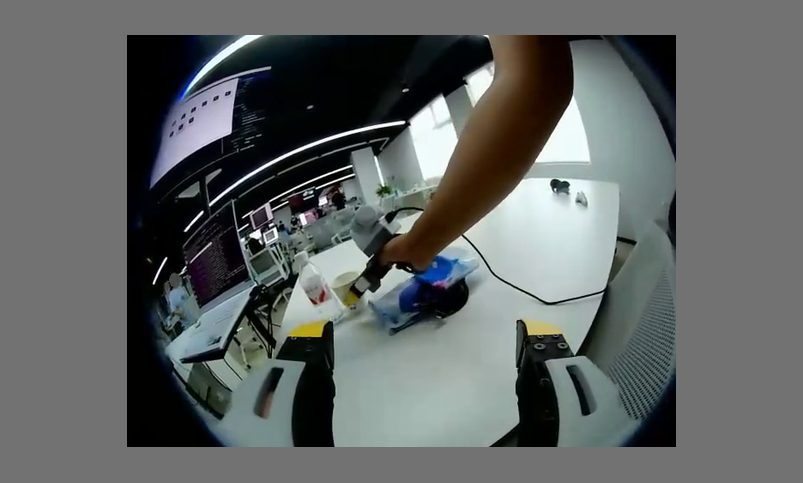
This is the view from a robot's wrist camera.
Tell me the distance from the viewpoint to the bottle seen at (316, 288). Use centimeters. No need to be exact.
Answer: ~33 cm
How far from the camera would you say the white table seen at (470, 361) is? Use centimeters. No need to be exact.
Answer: ~21 cm
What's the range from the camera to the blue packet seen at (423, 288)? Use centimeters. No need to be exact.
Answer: ~38 cm
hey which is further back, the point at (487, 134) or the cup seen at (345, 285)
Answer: the cup seen at (345, 285)
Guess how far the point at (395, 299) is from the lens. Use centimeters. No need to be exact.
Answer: ~39 cm
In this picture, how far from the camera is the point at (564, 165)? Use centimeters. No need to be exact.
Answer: ~161 cm
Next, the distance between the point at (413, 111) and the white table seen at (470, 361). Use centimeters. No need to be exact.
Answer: ~495 cm
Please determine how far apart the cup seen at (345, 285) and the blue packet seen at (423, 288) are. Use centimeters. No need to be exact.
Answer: ~17 cm
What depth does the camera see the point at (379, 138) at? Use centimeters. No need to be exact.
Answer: ~492 cm
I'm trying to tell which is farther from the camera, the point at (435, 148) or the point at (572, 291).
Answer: the point at (435, 148)
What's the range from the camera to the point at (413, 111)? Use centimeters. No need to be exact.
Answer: ~364 cm
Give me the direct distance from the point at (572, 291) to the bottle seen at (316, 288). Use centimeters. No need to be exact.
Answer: ~51 cm
